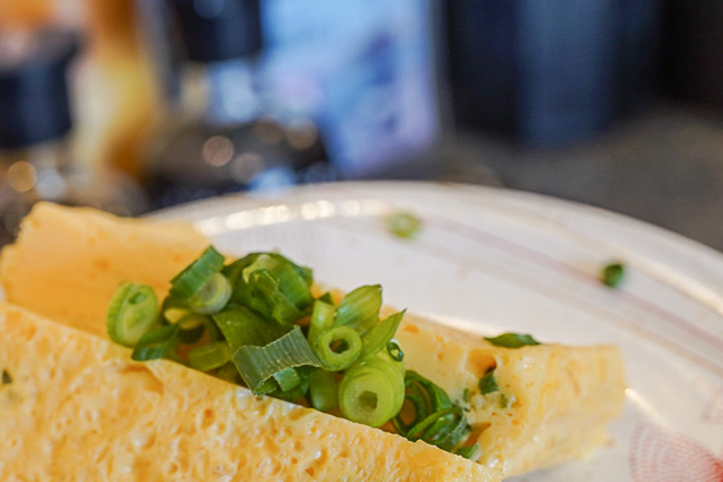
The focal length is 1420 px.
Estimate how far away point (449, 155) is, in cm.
52.4
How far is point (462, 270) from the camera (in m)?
0.31
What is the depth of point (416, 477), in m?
0.24
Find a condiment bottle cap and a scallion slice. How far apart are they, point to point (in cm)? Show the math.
Condiment bottle cap: at (8, 82), depth ~ 38.4 cm
Scallion slice: at (273, 359), depth ~ 25.3 cm
Difference across the image ~ 10.4 cm
Depth difference = 38.4 - 25.3 = 13.1 cm
Straight-line distance = sqrt(difference across the image**2 + depth difference**2) = sqrt(10.4**2 + 13.1**2) = 16.7 cm
